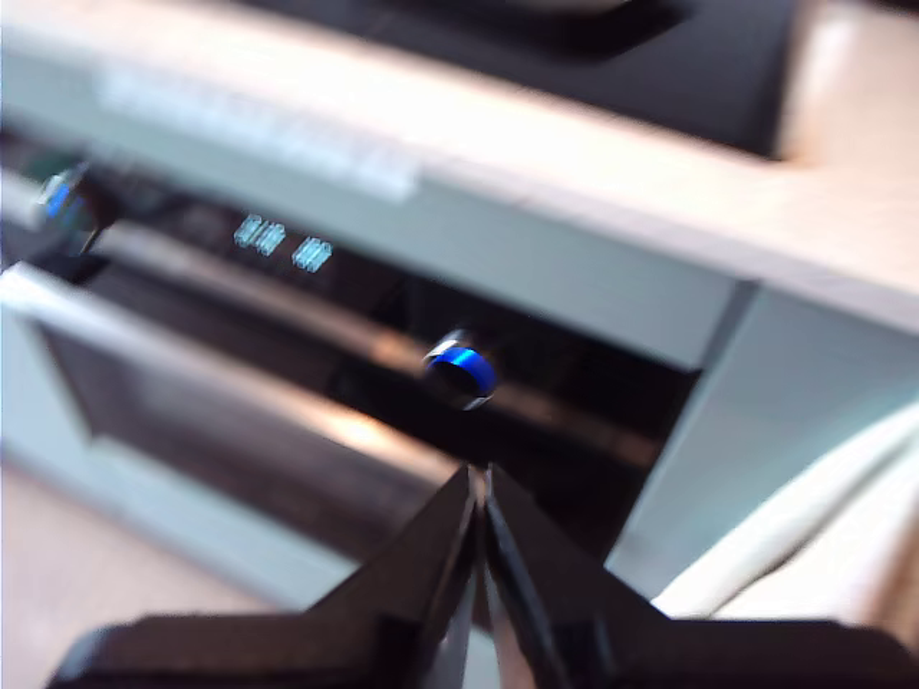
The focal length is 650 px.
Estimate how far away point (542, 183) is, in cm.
30.0
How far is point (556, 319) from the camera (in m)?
0.373
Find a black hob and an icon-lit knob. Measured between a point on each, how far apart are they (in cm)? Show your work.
Black hob: pixel (697, 68), depth ≈ 41.8 cm
Icon-lit knob: pixel (461, 376), depth ≈ 42.3 cm
Gap in the image plane ≈ 24.8 cm
Depth gap = 42.3 - 41.8 = 0.5 cm
Total distance = √(gap in the image plane² + depth gap²) = √(24.8² + 0.5²) = 24.8 cm
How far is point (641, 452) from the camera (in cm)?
41.5
